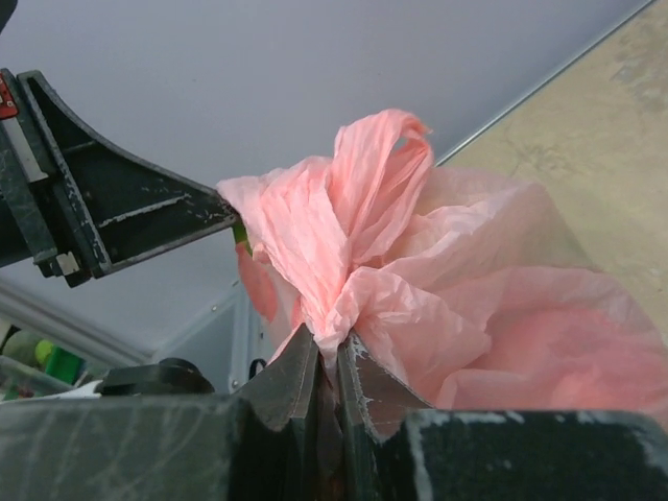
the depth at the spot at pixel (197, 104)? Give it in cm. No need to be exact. I'd say 48 centimetres.
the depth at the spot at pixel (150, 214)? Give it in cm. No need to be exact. I'd say 24 centimetres.
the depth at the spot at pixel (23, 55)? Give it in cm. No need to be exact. I'd say 43 centimetres.
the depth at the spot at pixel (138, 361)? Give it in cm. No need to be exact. I'd say 67 centimetres.
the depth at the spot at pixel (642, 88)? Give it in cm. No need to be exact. I'd say 35 centimetres.
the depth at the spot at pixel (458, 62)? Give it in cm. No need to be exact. I'd say 48 centimetres.
